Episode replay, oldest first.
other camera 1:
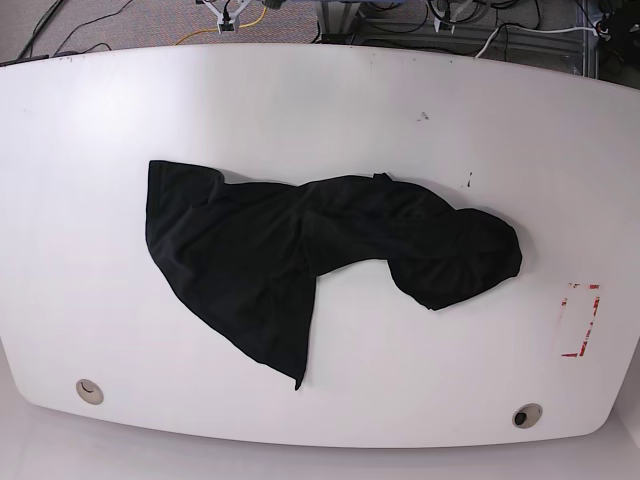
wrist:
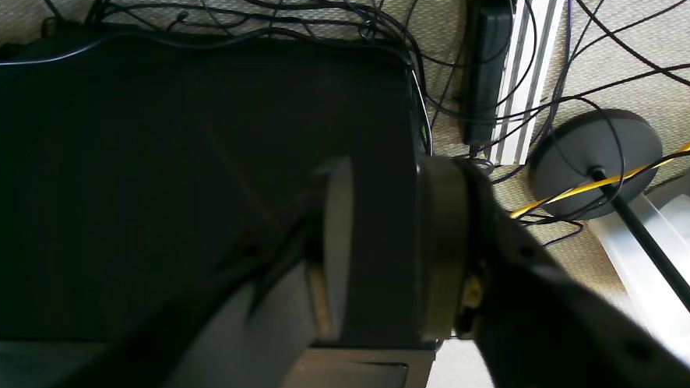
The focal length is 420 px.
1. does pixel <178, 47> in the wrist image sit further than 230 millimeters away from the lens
yep
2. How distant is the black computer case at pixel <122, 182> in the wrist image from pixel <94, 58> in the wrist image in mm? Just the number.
264
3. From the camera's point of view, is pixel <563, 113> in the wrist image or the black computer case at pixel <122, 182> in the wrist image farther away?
pixel <563, 113> in the wrist image
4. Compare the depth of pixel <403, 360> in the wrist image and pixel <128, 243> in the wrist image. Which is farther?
pixel <128, 243> in the wrist image
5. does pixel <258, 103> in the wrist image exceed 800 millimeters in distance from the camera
nope
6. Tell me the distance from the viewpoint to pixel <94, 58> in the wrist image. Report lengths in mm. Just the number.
520
